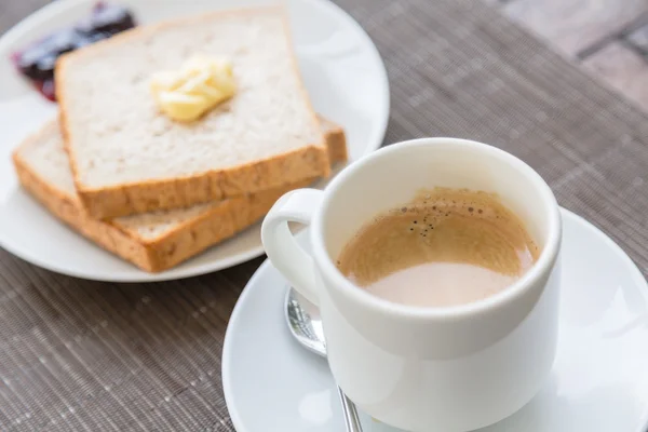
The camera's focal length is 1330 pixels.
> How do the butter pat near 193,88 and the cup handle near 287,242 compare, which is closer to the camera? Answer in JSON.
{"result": "cup handle"}
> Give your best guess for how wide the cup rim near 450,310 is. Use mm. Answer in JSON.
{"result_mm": 71}
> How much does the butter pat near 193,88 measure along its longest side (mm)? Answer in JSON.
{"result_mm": 34}
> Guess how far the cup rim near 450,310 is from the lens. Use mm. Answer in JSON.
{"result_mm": 370}
